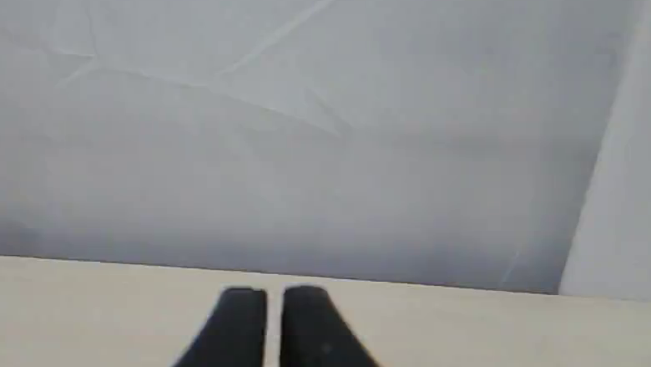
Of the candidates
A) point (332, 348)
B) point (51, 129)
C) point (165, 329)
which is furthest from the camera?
point (51, 129)

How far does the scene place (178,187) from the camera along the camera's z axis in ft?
2.336

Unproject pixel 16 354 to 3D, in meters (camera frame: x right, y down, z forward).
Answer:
(-0.222, 0.123, 0.524)

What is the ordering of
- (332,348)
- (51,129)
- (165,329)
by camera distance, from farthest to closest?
(51,129)
(165,329)
(332,348)

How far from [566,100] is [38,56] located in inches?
19.03

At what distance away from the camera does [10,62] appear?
2.173 ft

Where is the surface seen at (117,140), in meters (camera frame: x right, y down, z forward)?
(-0.197, -0.040, 0.693)

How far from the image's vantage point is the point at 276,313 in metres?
0.108

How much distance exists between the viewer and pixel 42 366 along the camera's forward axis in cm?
51.4

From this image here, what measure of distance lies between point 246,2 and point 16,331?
1.108ft

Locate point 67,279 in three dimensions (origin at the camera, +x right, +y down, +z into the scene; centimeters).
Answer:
(-22.9, 8.5, 64.8)

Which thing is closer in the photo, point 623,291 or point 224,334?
point 224,334

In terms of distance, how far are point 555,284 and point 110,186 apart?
1.467 feet

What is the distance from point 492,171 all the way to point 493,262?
0.093 m

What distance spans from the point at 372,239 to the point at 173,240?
197mm

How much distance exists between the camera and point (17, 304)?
595mm

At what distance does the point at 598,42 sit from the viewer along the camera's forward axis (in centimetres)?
69.0

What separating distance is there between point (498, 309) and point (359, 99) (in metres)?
0.227

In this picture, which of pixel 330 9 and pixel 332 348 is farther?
pixel 330 9

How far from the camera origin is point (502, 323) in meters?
0.662

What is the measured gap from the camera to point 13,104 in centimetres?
67.4

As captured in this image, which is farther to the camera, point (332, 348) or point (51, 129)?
point (51, 129)

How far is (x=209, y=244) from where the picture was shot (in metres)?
0.732
